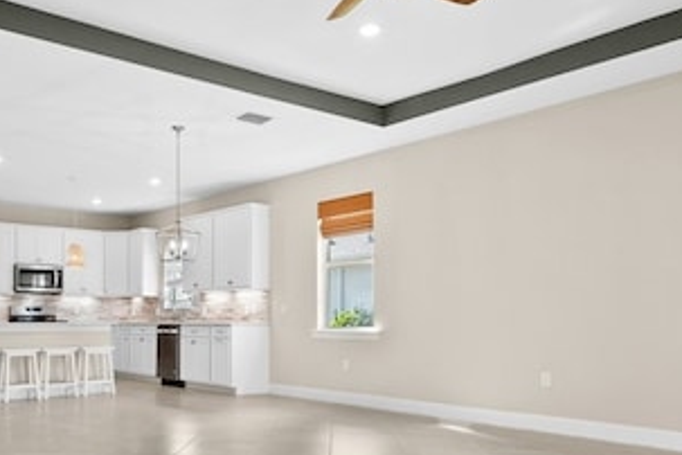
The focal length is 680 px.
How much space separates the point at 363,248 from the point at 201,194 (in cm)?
294

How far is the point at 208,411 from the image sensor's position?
6.57m

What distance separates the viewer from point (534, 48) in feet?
17.2

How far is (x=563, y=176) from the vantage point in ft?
19.4

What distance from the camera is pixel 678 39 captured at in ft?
15.5

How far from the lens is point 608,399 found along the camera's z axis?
17.7 ft

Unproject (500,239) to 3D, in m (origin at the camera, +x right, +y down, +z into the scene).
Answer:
(1.36, 0.14, 6.27)

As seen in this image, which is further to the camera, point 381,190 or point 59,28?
point 381,190

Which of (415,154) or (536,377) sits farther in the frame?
(415,154)

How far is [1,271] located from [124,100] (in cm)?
544

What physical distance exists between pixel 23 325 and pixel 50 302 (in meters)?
2.95

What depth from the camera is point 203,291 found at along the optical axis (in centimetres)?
931

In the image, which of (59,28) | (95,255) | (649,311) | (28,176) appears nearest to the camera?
(59,28)

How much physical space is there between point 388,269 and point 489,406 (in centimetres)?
176

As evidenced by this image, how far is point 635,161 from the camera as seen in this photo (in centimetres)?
551

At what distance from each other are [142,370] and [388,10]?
7047 millimetres

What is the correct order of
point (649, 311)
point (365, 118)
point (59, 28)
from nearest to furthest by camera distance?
1. point (59, 28)
2. point (649, 311)
3. point (365, 118)

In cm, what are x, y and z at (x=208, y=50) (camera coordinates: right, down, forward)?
(-96, -122, 492)

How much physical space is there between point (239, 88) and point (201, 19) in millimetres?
916

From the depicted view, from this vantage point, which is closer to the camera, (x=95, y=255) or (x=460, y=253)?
(x=460, y=253)

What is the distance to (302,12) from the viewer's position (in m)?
4.40

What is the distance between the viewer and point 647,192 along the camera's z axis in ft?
17.7

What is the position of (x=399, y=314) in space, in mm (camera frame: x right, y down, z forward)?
(564, 895, 6973)
